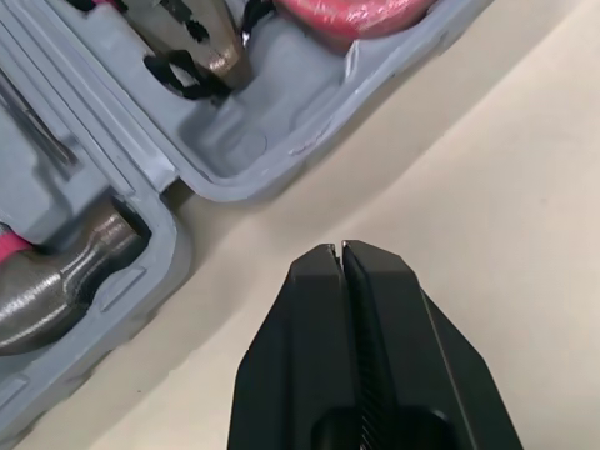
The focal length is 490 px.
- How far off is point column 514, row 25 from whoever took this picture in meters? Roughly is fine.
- 0.14 m
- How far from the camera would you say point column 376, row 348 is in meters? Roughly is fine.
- 0.07 m
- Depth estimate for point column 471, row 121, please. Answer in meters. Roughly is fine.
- 0.14 m
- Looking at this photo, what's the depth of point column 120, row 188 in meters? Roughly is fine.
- 0.14 m
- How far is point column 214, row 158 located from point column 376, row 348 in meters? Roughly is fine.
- 0.09 m
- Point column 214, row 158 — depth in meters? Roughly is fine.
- 0.14 m
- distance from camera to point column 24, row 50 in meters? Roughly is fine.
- 0.15 m
